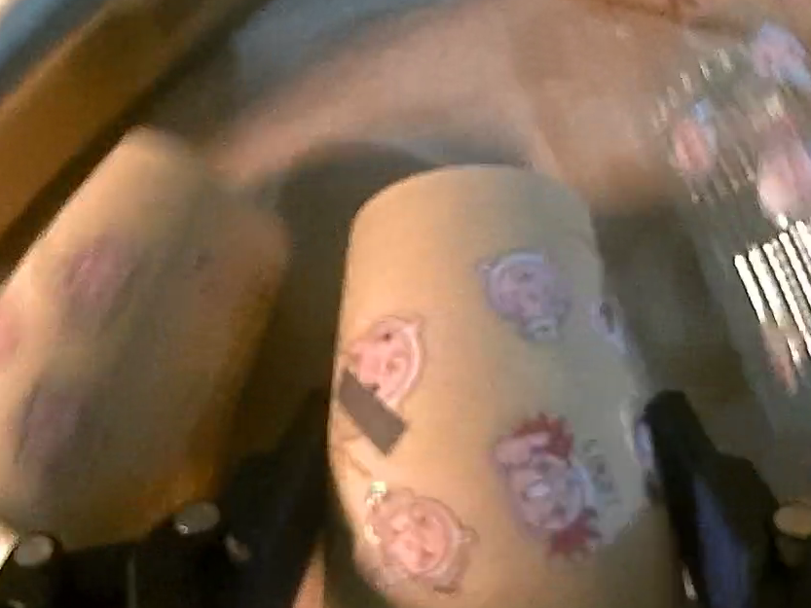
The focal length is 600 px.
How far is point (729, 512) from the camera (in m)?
0.08
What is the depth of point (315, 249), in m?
0.15
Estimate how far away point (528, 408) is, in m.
0.09
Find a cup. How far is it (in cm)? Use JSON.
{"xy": [497, 532], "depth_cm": 7.7}
